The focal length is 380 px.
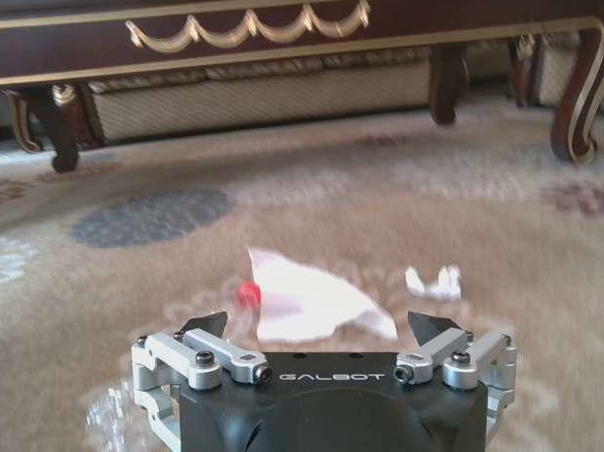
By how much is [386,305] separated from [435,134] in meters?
1.12

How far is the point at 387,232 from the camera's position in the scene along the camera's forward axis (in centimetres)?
68.0

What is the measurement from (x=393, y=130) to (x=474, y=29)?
816 mm

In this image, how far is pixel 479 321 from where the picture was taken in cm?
43.5

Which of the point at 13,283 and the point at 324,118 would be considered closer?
the point at 13,283

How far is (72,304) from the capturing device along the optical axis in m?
0.55

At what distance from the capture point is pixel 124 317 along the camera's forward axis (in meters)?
0.51

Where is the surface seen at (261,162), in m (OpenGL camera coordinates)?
(-0.133, 0.212, -1.274)

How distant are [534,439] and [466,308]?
17.6 centimetres

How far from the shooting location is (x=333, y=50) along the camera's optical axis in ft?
2.54

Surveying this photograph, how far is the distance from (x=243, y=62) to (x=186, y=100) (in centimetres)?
117.5

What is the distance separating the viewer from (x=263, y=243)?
689mm

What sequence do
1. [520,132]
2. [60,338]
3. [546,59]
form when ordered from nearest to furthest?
[60,338]
[520,132]
[546,59]

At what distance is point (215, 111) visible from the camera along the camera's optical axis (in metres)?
1.87

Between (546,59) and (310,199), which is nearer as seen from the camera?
(310,199)

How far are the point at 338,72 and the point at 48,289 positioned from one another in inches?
64.34

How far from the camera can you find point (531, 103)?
1.75 m

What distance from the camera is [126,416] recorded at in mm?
355

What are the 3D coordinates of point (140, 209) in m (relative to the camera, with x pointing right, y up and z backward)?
(-0.394, 0.039, -0.934)

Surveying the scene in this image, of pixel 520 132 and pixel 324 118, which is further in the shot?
pixel 324 118

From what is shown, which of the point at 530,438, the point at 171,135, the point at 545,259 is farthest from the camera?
the point at 171,135

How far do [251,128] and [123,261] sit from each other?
1.42m

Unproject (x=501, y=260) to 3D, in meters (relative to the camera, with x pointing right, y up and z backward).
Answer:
(0.289, -0.051, -0.554)
